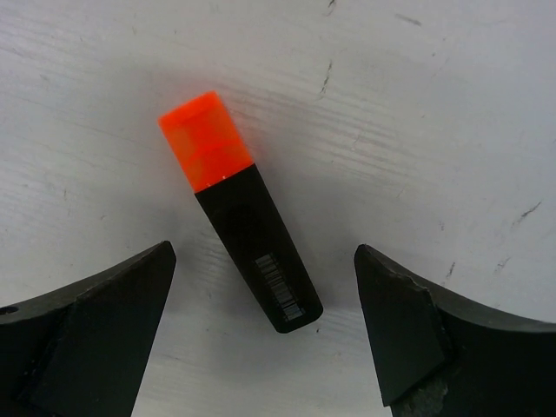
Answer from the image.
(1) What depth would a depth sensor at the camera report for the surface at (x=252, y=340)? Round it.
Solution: The depth is 16 cm.
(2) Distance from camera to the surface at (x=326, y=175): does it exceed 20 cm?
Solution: nope
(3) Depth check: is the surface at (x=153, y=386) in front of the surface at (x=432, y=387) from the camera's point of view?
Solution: nope
